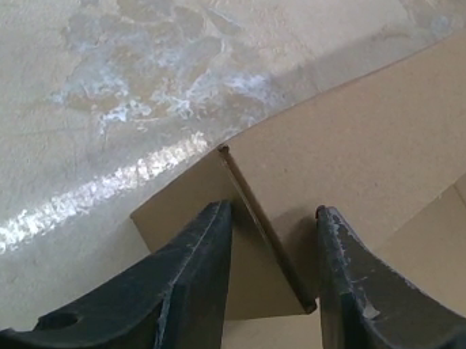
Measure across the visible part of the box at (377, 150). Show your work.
Physical size ≈ 4.8 cm
Opposite edges: (332, 89), (421, 211)
Size in pixels = √((421 - 332)² + (211 - 89)²) = 151 px
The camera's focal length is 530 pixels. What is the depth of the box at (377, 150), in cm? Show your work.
Distance = focal length · physical size / size in pixels = 530 · 4.8 / 151 = 16.8 cm
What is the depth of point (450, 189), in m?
0.312
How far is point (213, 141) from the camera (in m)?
0.243
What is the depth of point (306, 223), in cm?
14.8
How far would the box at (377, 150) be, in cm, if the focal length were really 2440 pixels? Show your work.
Distance = focal length · physical size / size in pixels = 2440 · 4.8 / 151 = 77.6 cm
